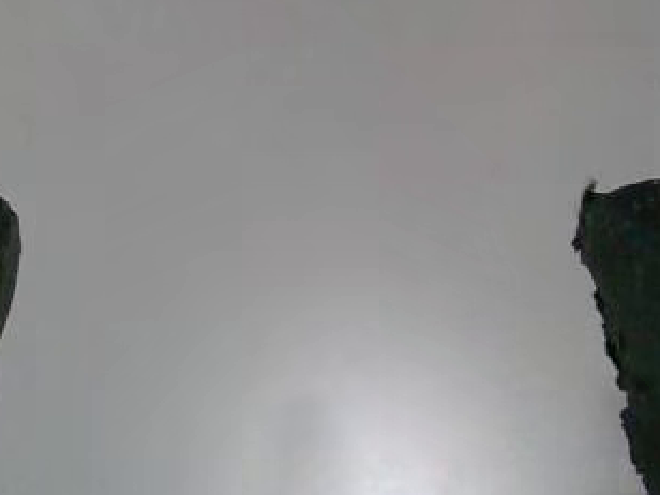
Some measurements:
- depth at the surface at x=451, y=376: 8.1 in
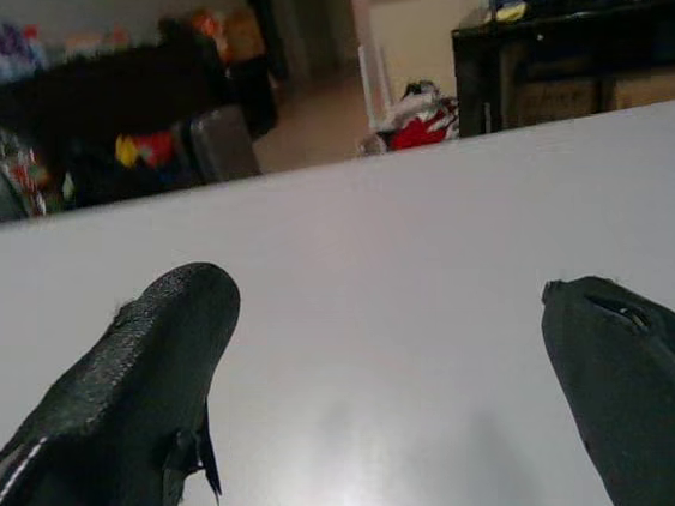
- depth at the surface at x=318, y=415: 9.8 in
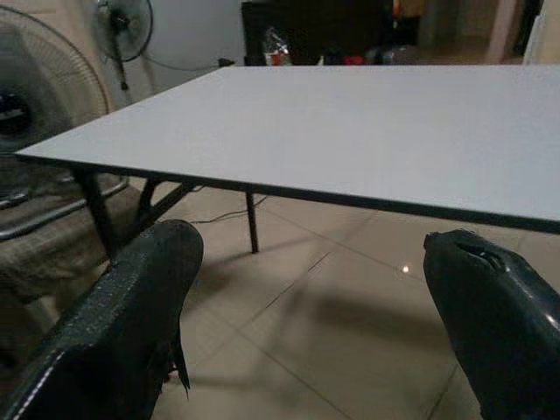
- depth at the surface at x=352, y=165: 16.4 in
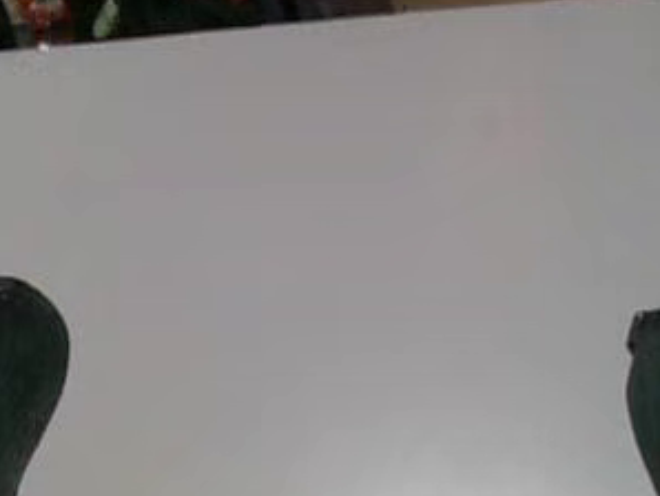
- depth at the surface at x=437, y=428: 11.5 in
